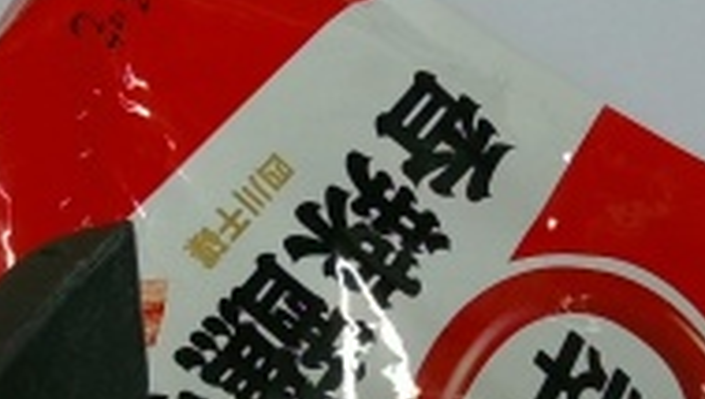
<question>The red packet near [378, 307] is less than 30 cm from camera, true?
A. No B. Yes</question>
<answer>B.</answer>
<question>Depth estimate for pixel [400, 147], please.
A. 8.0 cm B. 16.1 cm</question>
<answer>B.</answer>
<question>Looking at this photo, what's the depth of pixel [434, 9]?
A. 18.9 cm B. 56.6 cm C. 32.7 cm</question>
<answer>A.</answer>
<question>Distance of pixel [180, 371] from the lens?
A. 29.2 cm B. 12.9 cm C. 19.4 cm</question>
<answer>B.</answer>
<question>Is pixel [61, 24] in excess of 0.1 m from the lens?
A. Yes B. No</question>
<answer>A.</answer>
